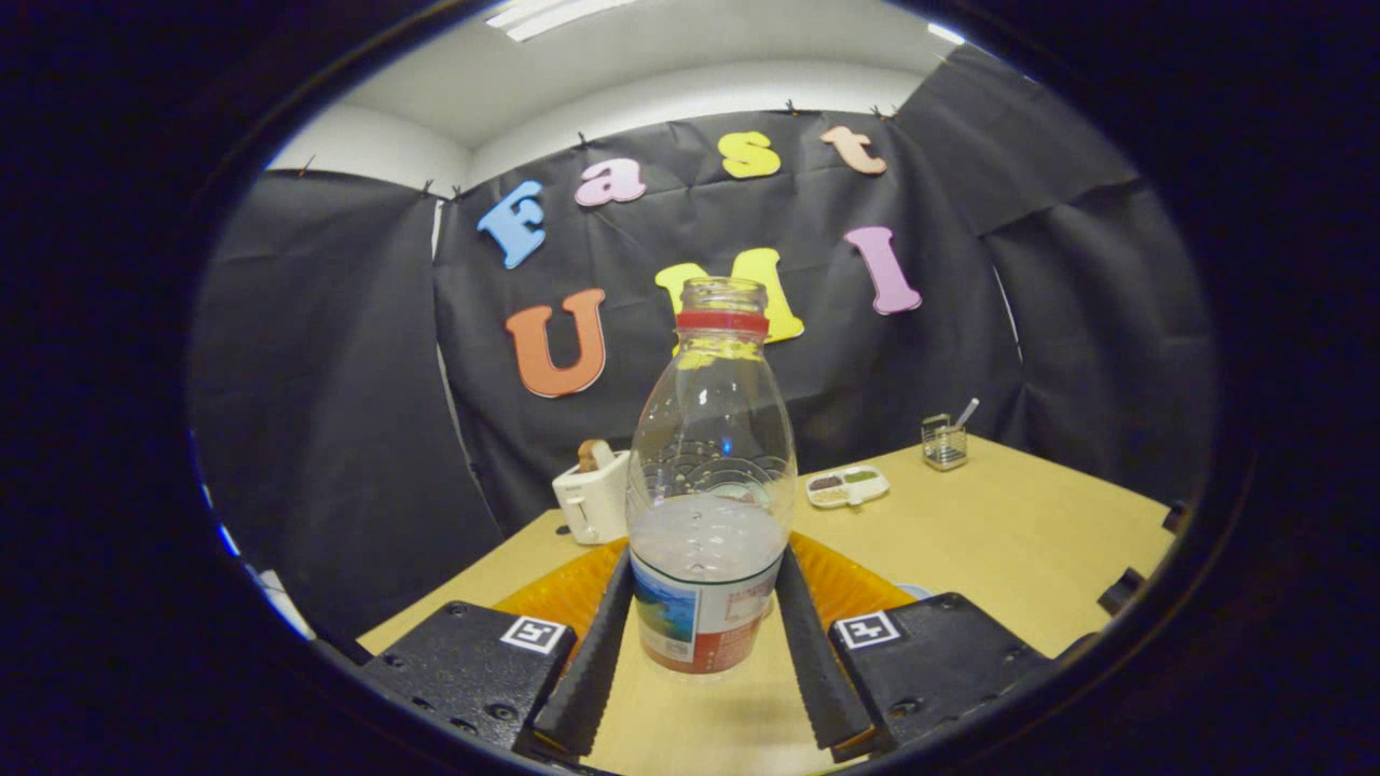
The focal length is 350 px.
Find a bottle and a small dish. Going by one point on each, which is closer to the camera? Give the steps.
Bottle: at (712, 459), depth ≈ 10.0 cm
Small dish: at (845, 486), depth ≈ 62.2 cm
Comparison: 10.0 < 62.2
Closer: bottle
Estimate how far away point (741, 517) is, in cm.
10.0
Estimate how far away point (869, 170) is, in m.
0.846
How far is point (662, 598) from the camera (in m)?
0.101
